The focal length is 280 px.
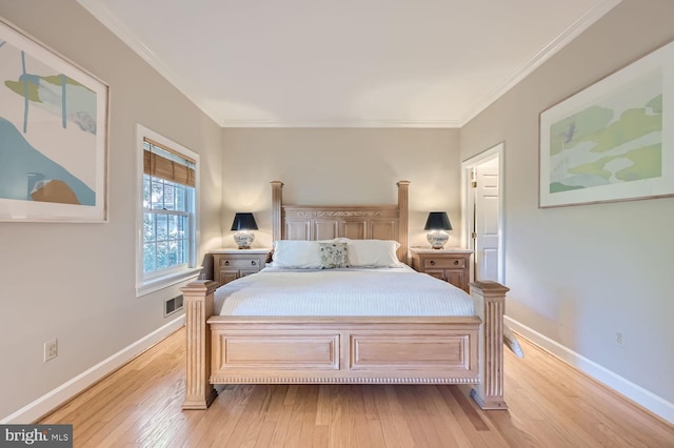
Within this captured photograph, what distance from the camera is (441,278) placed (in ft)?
12.3

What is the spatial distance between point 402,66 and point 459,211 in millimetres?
2366

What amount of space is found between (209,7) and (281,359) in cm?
248

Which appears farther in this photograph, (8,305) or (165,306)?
(165,306)

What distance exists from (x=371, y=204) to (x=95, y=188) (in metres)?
3.12

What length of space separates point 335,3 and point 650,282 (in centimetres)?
274

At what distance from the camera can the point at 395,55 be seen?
8.45 ft

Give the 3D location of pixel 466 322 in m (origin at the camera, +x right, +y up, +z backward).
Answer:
(0.82, -0.63, -1.79)

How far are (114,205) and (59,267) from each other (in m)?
0.62

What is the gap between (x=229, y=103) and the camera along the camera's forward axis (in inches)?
142

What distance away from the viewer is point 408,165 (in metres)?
4.25

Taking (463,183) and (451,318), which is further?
(463,183)

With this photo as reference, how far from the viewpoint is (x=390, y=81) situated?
10.00ft

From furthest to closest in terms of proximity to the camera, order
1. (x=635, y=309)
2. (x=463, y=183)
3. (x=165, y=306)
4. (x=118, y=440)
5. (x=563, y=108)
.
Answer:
1. (x=463, y=183)
2. (x=165, y=306)
3. (x=563, y=108)
4. (x=635, y=309)
5. (x=118, y=440)

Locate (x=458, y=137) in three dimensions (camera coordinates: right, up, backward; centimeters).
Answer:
(183, 131, -426)

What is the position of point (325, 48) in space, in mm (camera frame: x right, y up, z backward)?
(-97, 1539, -2479)

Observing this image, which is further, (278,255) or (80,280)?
(278,255)

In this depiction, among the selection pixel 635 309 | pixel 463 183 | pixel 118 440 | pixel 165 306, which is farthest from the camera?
pixel 463 183

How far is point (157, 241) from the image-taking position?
2932mm

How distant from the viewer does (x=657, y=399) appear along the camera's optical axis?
1692 mm

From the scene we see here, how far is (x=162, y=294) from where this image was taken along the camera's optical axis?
112 inches

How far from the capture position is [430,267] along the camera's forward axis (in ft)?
12.3

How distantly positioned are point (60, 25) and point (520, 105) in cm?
383
